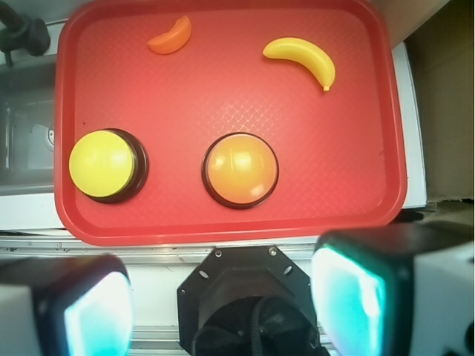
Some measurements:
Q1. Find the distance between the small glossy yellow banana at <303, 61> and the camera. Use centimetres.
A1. about 31 centimetres

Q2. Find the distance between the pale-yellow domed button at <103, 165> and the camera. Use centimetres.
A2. about 27 centimetres

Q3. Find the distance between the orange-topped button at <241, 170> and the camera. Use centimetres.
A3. about 28 centimetres

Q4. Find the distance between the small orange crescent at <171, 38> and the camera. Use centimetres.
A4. about 30 centimetres

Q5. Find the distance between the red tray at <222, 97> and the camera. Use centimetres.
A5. about 32 centimetres

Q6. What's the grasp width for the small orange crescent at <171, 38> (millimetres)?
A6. about 26 millimetres

